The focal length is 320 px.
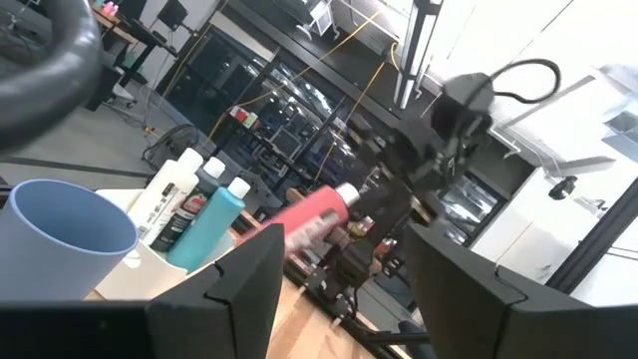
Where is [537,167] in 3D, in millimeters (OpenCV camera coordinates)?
(2918, -211, 4311)

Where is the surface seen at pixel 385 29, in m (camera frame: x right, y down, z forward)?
(0.813, -1.939, 4.069)

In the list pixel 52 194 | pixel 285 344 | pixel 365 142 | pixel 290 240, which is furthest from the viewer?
pixel 285 344

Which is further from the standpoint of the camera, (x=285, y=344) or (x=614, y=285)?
(x=614, y=285)

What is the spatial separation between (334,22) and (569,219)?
164.30 inches

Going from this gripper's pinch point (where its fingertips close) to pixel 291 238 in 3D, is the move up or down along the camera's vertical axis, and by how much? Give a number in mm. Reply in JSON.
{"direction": "down", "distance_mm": 46}

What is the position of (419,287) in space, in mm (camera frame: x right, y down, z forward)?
(29, 30, 94)

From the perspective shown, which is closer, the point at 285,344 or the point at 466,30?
the point at 285,344

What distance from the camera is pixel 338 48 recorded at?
4.698m

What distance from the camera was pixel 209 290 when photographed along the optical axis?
61mm

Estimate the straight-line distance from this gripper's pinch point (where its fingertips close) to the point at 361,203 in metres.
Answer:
0.312

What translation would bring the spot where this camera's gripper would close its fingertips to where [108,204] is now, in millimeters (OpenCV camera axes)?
(-192, 0, 164)

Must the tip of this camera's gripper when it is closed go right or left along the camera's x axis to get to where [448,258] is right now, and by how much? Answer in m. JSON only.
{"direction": "right", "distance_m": 0.021}

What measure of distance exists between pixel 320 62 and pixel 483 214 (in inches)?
123.37

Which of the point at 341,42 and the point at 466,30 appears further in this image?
the point at 341,42

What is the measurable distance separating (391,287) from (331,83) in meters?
2.923

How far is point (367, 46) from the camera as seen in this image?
465.9 centimetres

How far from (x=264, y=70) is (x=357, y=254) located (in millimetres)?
4476

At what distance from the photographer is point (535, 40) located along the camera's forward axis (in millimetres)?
2869

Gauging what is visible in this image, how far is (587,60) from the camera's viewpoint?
2.699 m

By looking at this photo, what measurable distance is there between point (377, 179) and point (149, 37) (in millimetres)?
3761

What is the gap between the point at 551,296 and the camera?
0.062m

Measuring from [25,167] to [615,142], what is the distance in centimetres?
411.1

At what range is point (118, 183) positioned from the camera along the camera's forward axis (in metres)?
2.320

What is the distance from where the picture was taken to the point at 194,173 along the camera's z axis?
0.470m

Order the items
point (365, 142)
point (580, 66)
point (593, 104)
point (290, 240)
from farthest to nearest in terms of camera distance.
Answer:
point (593, 104)
point (580, 66)
point (365, 142)
point (290, 240)

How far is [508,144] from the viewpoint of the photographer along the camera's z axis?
437.6cm
